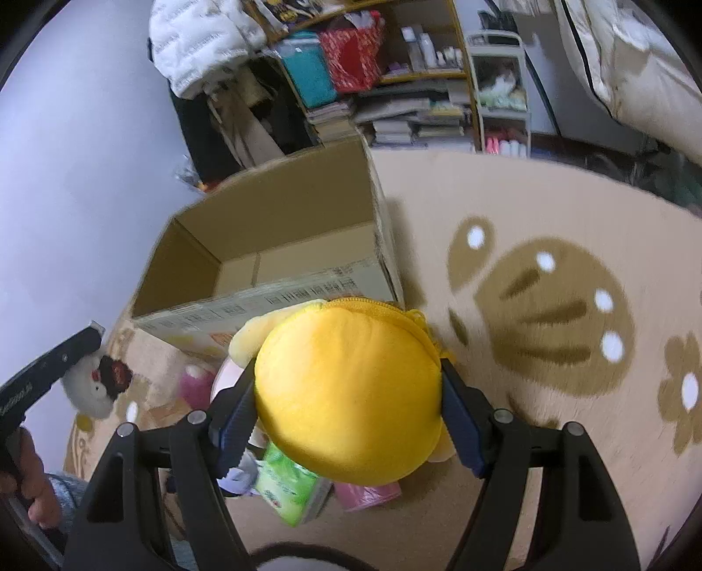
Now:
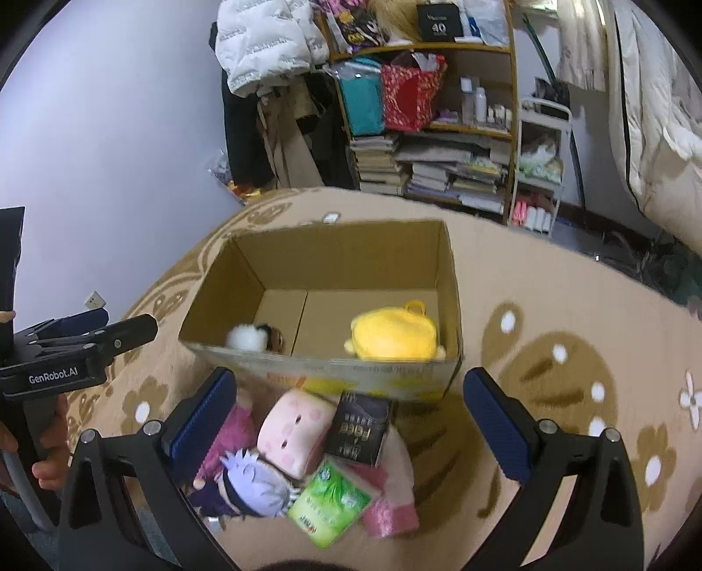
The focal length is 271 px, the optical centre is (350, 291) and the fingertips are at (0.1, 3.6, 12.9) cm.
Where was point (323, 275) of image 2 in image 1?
[267, 231]
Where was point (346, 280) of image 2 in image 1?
[291, 230]
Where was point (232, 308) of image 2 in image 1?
[185, 283]
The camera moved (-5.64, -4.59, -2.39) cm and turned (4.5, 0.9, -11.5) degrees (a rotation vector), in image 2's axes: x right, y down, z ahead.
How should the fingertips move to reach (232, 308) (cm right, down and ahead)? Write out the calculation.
Match in image 1: (185, 283)
Lens distortion: too large to triangulate
Estimated depth ≈ 30.5 cm
Right of the camera ≈ -14.1 cm
Down from the camera ≈ 2.0 cm
Offset = (right, down, depth) - fingertips = (-14.1, 2.0, 30.5) - (0.1, 3.6, 12.9) = (-14.2, -1.6, 17.6) cm
Would the fingertips close on that exact spot? no
